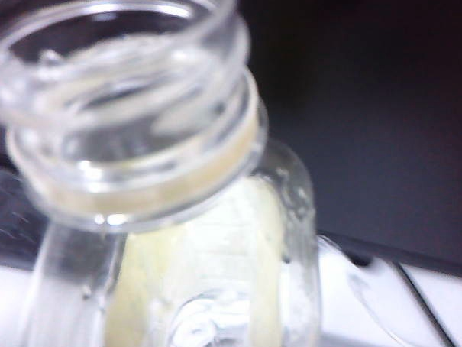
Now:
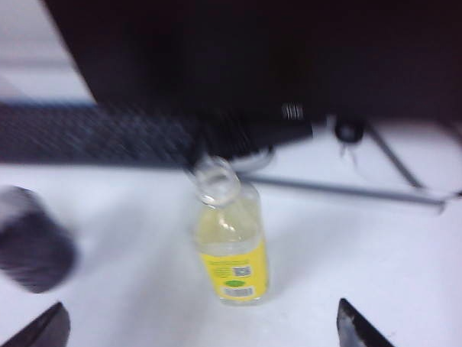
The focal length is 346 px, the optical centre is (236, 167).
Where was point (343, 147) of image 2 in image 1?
[360, 270]
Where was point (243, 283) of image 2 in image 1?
out of view
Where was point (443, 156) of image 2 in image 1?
out of view
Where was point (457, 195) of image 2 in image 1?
out of view
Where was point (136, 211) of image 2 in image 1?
out of view
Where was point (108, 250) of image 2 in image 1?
out of view
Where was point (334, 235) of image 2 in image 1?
out of view
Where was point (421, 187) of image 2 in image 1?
out of view
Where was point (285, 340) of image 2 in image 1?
out of view
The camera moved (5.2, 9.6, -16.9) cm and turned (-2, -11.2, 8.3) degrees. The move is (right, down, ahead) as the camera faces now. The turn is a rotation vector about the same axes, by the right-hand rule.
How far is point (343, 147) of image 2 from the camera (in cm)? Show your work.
In image 1: (360, 270)
Lens distortion: small
With the camera's turn undone = (360, 270) rotated by (2, 11.2, -8.3) degrees = (456, 241)
Shift in x = 456 - 343 = 113 px
Pixels from centre = 456 - 236 = 220 px
Depth = (focal length · move right - pixels from centre · move ahead) / shift = (346 · 5.2 - 220 · (-16.9)) / 113 = (1799.2 - (-3718)) / 113 = 5517.2 / 113 = 48.8 cm
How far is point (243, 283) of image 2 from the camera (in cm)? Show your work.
In image 1: out of view, so can't triangulate
Depth ≈ 31.7 cm
